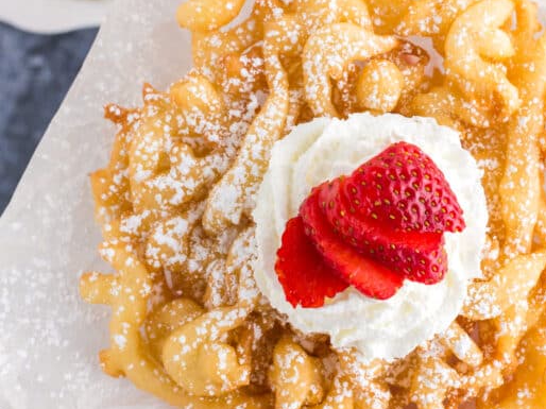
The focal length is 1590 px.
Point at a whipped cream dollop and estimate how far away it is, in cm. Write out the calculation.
Position in the image: (352, 307)
Edges: (331, 119), (410, 351)
Span in pixels = √((410 − 331)² + (351 − 119)²) = 245 px
Real span ≈ 6.7 cm
Depth = focal length × real span ÷ span in pixels = 1590 × 6.7 ÷ 245 = 43.5 cm
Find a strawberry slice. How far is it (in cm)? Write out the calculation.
Position in the image: (384, 238)
Edges: (319, 194), (445, 274)
Span in pixels = √((445 − 319)² + (274 − 194)²) = 149 px
Real span ≈ 3.9 cm
Depth = focal length × real span ÷ span in pixels = 1590 × 3.9 ÷ 149 = 41.6 cm
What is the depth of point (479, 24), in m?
0.455
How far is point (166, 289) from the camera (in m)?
0.470
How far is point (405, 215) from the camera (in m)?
0.407
